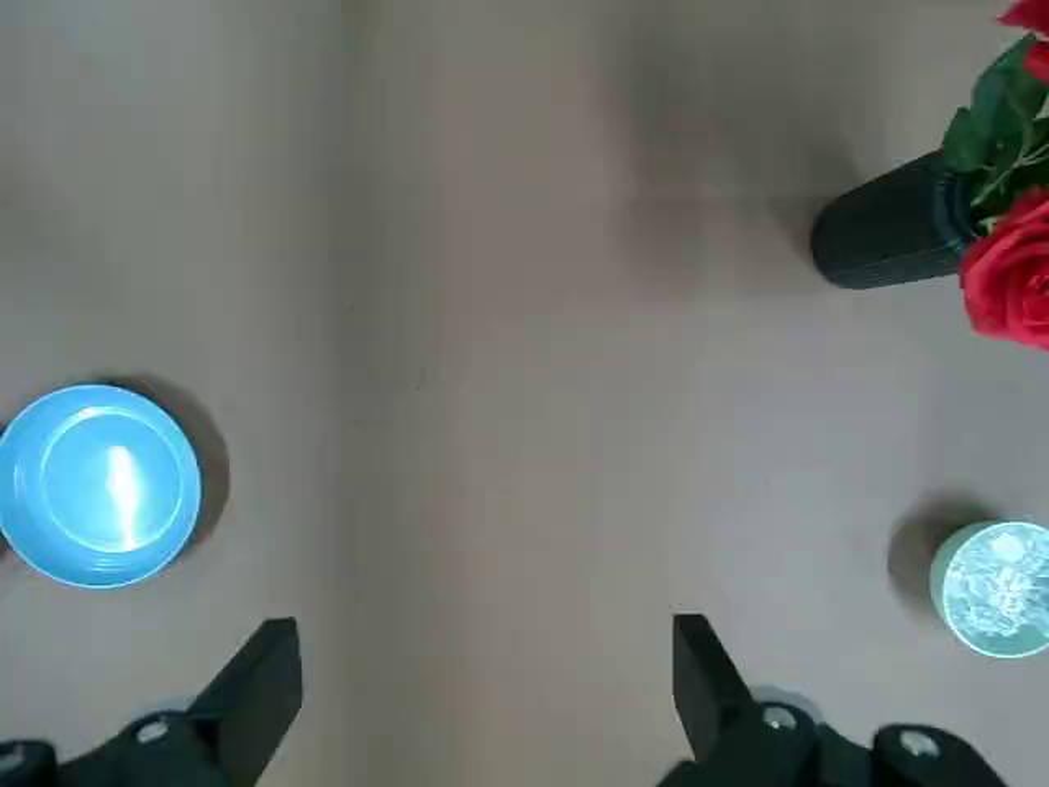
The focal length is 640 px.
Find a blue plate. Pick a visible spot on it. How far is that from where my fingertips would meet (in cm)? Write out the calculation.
Where the fingertips would meet: at (491, 618), depth ≈ 15.6 cm
Blue plate: at (100, 474), depth ≈ 63.1 cm
Forward = object depth − fingertip depth = 63.1 − 15.6 = 47.5 cm
Right of the fingertips ≈ -41.8 cm
Down from the fingertips ≈ 2.4 cm
Total distance = √(forward² + right² + down²) = √(47.5² + (-41.8)² + 2.4²) = 63.3 cm
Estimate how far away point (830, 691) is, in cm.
66.3
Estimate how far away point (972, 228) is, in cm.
43.0
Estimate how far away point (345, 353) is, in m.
0.630
